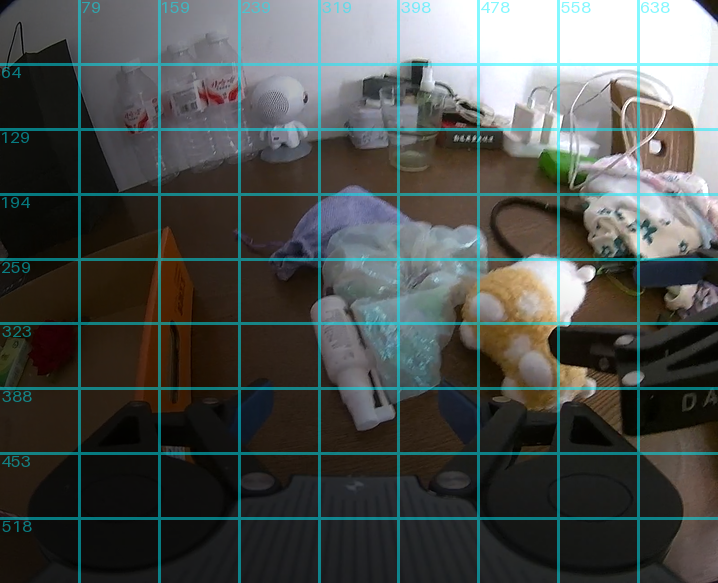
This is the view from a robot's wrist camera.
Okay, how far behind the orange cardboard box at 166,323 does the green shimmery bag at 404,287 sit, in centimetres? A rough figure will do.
4 cm
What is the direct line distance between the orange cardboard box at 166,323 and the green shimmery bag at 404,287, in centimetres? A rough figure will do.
17 cm
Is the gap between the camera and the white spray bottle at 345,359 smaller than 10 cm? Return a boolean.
False
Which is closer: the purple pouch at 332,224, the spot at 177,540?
The spot at 177,540
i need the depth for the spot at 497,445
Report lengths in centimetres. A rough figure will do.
7 cm
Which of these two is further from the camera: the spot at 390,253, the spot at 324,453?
The spot at 390,253
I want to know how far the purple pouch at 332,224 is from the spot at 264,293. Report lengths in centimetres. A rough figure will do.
9 cm
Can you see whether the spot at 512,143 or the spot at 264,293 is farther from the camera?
The spot at 512,143
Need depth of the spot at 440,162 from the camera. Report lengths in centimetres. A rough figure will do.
45 cm
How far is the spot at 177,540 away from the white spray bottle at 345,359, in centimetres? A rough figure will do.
17 cm
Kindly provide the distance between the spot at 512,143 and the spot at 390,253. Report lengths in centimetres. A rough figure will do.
38 cm
